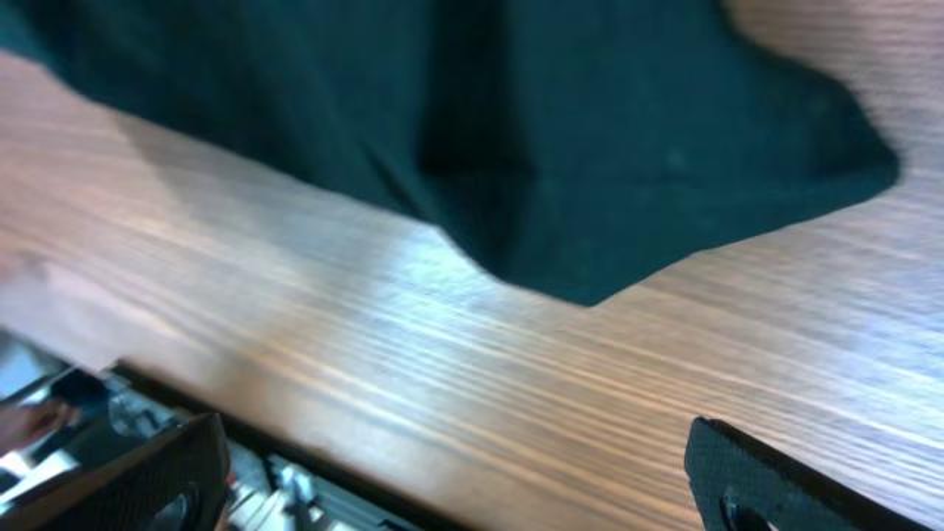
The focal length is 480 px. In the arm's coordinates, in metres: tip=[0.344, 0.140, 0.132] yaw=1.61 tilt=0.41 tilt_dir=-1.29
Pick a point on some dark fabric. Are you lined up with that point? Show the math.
Dark fabric: pixel (584, 130)
Going straight down, the gripper lands at: (594, 198)
Offset right in the picture ≈ -0.008 m
Offset up in the picture ≈ 0.028 m
Picture right, in the arm's axes = (cos(yaw), sin(yaw)) = (cos(1.61), sin(1.61)) = (-0.039, 0.999)
Picture up, in the arm's axes = (-sin(yaw), cos(yaw)) = (-0.999, -0.039)
Move = offset right × picture right + offset up × picture up = -0.008 × (-0.039, 0.999) + 0.028 × (-0.999, -0.039) = (-0.028, -0.009) m
Target = tip + move = (0.344, 0.140) + (-0.028, -0.009) = (0.316, 0.131) m
Distance to move = √((-0.028)² + (-0.009)²) = 0.029 m
Lined up (within 0.02 m)? 0.029 ≥ 0.02, so no
